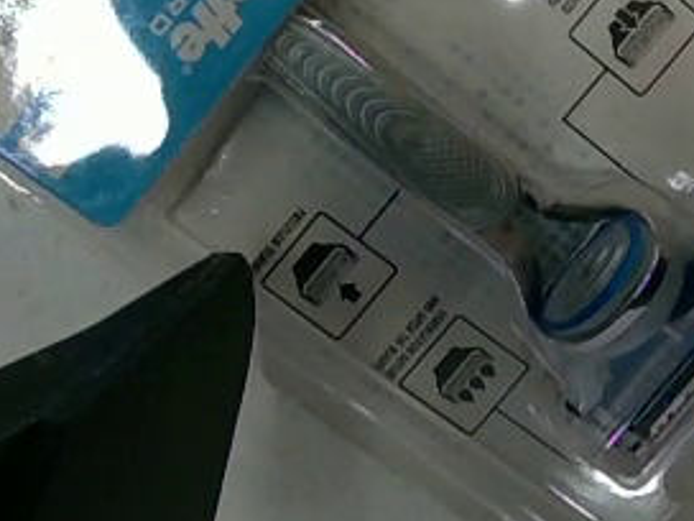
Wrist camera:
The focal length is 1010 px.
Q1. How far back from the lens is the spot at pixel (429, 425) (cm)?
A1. 17.7 centimeters

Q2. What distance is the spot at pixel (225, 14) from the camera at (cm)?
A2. 13.4 centimeters

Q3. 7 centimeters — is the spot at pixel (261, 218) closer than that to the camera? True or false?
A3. false

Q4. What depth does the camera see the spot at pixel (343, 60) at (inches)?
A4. 5.5 inches

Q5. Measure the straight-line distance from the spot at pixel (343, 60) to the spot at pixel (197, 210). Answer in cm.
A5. 4.0 centimeters

